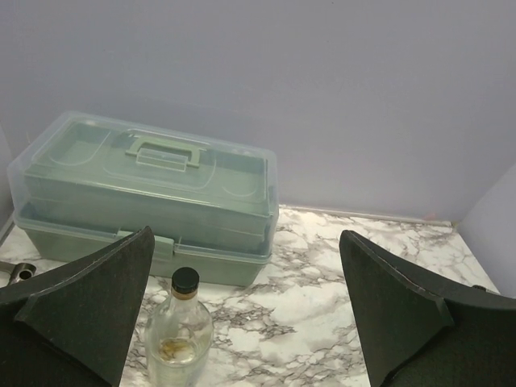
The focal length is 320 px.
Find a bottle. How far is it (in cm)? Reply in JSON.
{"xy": [180, 326], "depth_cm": 37.2}
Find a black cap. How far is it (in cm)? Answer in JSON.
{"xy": [185, 277], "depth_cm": 32.9}
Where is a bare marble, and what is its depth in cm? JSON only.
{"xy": [285, 330], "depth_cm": 58.0}
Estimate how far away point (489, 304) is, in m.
0.063
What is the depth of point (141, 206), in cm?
48.1
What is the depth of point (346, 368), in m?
0.554
